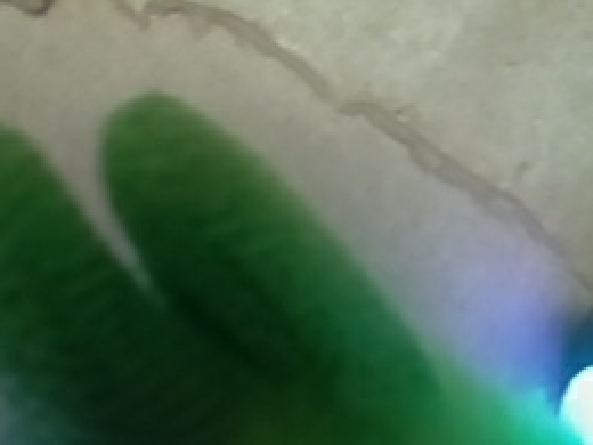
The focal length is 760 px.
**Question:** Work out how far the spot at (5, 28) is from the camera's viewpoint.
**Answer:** 0.078 m

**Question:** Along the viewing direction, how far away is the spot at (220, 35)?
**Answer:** 0.079 m

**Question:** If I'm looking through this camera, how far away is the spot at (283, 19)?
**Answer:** 0.079 m

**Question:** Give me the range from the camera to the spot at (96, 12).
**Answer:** 0.079 m

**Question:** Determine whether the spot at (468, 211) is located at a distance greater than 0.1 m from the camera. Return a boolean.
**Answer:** false

